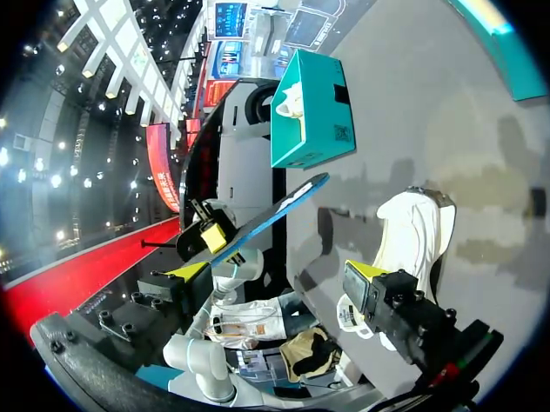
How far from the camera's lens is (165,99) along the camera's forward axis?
16.934 ft

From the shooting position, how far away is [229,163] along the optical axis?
8.233 feet

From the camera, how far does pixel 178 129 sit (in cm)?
550.3

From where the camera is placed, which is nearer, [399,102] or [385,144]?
[399,102]

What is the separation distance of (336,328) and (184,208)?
2.504 m

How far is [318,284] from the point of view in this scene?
647mm

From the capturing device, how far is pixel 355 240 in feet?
1.430

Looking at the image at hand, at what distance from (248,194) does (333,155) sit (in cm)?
217.8

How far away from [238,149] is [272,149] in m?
1.946

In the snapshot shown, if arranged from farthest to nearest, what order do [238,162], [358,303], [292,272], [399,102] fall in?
[238,162] → [292,272] → [399,102] → [358,303]

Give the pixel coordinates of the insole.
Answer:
(274,215)

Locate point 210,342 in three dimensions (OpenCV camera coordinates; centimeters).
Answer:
(-19.5, 41.1, 41.8)

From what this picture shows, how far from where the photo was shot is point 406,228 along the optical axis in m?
0.186

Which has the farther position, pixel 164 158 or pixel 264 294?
pixel 164 158

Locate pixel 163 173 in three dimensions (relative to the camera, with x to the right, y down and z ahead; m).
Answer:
(-3.625, -1.021, 5.136)

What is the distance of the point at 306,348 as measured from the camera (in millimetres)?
1579

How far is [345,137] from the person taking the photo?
406 mm

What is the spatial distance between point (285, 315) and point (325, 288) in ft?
3.089

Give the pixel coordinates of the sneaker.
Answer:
(413,228)
